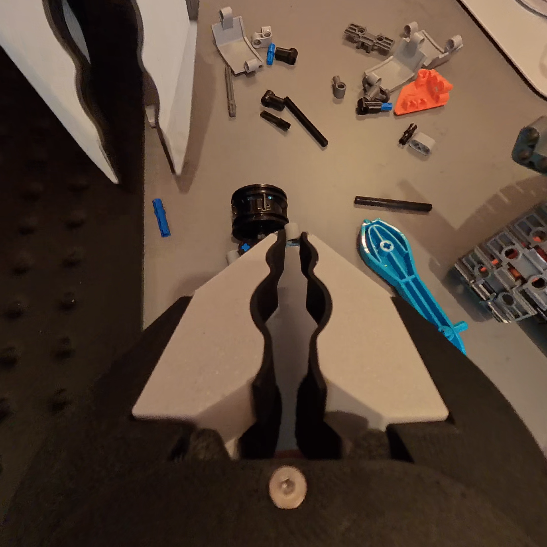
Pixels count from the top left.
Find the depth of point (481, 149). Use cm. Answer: 20.7 cm
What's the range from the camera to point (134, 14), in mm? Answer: 235 mm
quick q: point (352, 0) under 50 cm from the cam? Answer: yes
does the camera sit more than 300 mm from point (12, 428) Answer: no
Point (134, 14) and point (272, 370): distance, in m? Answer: 0.281 m
